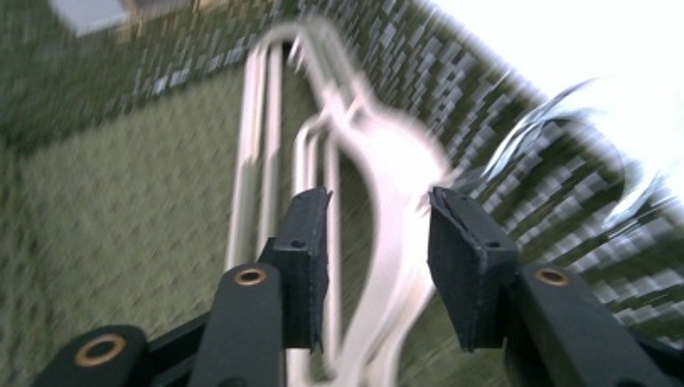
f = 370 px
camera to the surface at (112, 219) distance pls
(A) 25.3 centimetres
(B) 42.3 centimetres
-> A
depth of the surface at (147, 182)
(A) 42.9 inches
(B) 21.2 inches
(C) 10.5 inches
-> C
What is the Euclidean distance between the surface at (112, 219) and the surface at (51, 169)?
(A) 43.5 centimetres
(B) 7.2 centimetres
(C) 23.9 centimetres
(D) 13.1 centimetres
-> B
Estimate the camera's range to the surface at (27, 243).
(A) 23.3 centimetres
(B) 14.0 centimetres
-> A
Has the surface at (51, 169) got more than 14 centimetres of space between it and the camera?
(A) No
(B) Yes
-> B
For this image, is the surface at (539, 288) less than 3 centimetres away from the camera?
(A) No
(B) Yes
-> A
